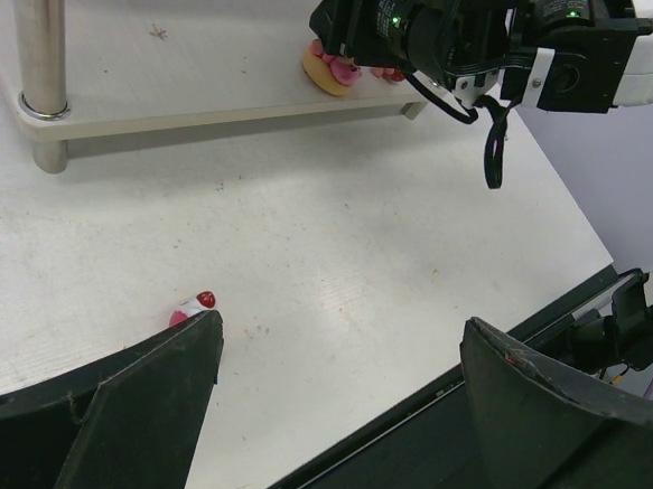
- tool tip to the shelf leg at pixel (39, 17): 25.6 centimetres
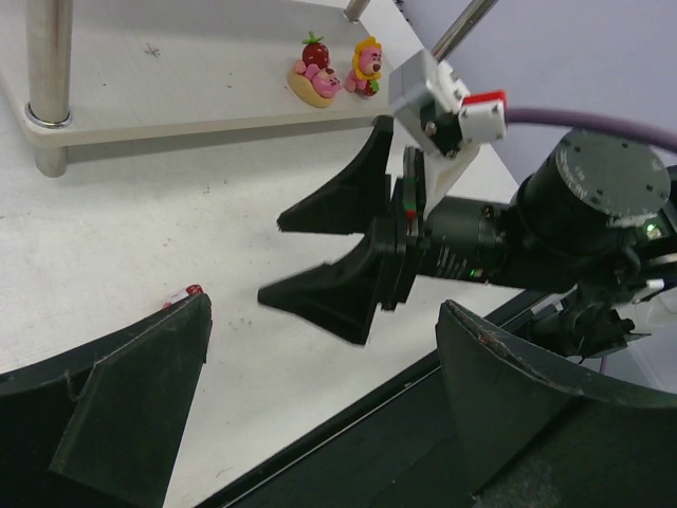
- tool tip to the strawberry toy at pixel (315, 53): 40.1 centimetres
